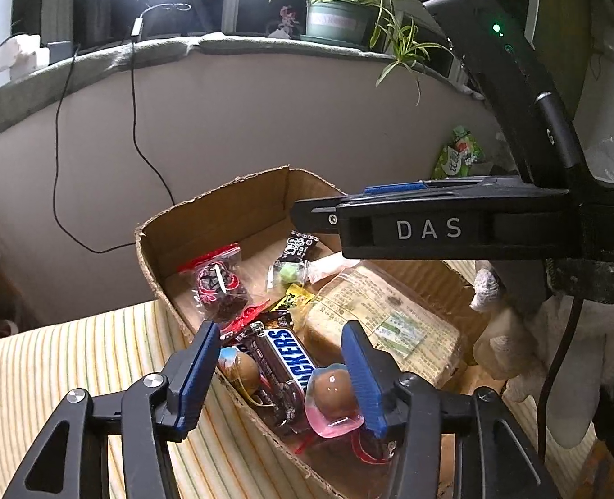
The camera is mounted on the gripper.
Please estimate how far pixel 465,235 lies from pixel 172,285. In centimeters, please.
Roughly 21.4cm in a straight line.
Please estimate how far pixel 248,418 lies from pixel 102,210. In centimeters, please.
Roughly 43.9cm in a straight line.
Please estimate how far pixel 212,282 lies from pixel 236,374. In centimeters, please.
Roughly 7.2cm in a straight line.
